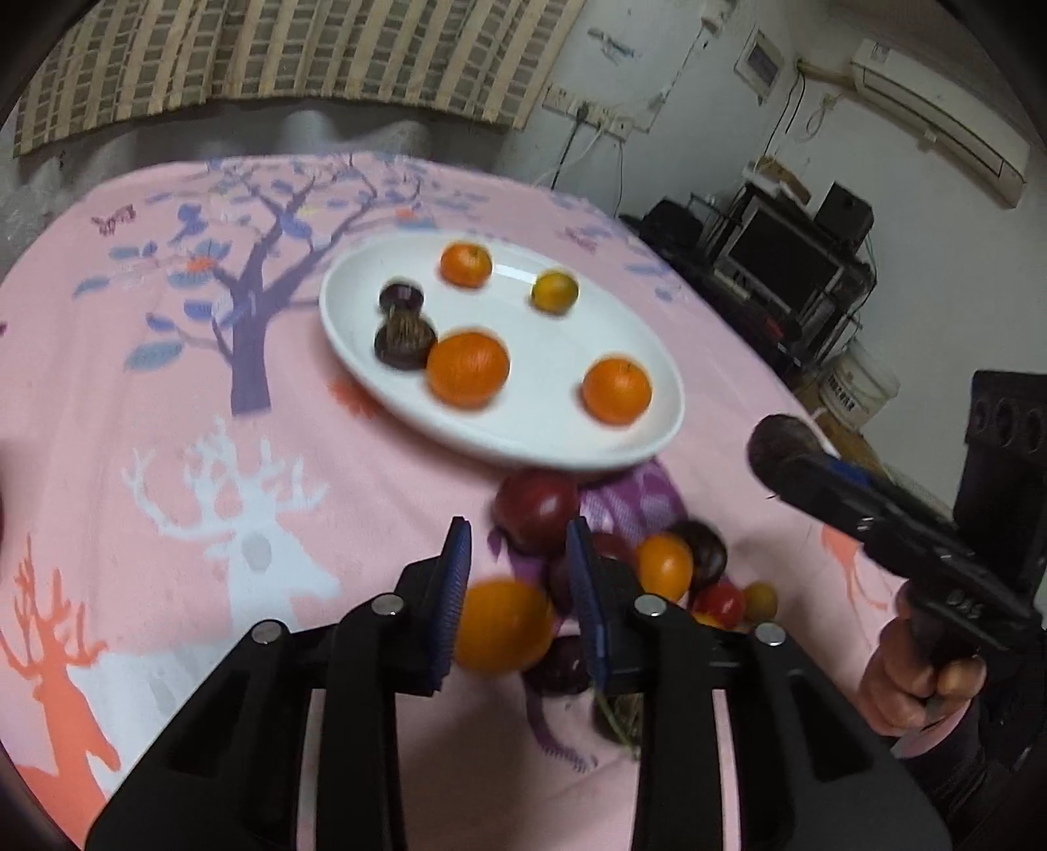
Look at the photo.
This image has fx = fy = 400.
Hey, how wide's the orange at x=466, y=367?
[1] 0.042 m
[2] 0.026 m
1
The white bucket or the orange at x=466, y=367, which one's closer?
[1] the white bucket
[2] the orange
2
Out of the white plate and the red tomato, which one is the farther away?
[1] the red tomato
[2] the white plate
2
